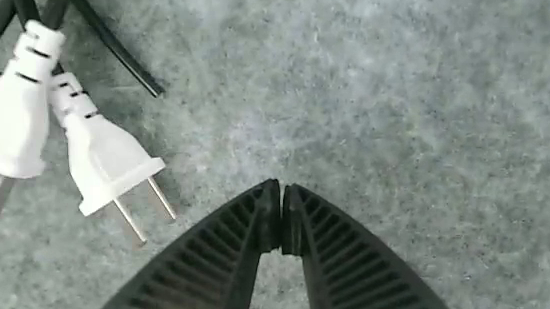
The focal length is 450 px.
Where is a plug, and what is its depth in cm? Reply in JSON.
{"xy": [109, 162], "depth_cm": 13.4}
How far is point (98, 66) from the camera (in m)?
0.139
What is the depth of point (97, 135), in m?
0.135
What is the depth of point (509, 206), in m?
0.156
